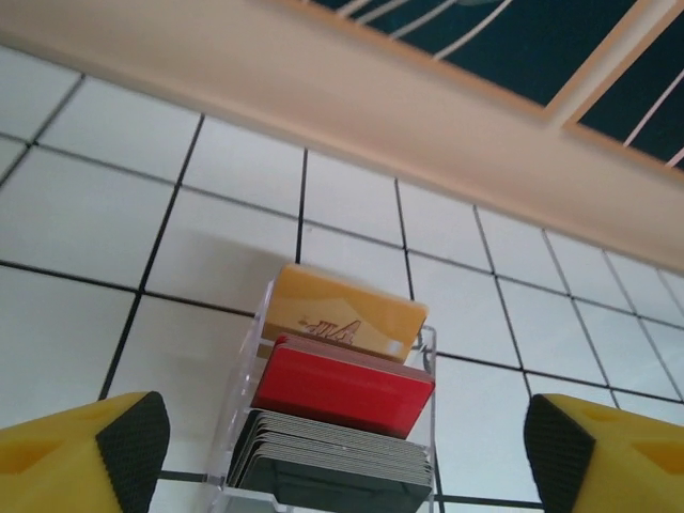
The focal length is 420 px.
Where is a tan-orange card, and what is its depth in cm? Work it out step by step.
Position in the image: (342, 315)
Endpoints: (269, 299), (419, 331)
Size in pixels = sqrt((419 - 269)^2 + (331 - 299)^2) = 153 px
Actual size: about 8.7 cm
Depth = focal length * actual size / size in pixels = 420 * 8.7 / 153 = 23.9 cm
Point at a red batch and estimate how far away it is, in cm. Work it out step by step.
Position in the image: (342, 387)
Endpoints: (264, 369), (426, 403)
Size in pixels = sqrt((426 - 264)^2 + (403 - 369)^2) = 166 px
Actual size: about 8.8 cm
Depth = focal length * actual size / size in pixels = 420 * 8.8 / 166 = 22.3 cm
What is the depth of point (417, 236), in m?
0.40
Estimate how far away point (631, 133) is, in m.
0.46
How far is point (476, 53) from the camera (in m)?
0.39
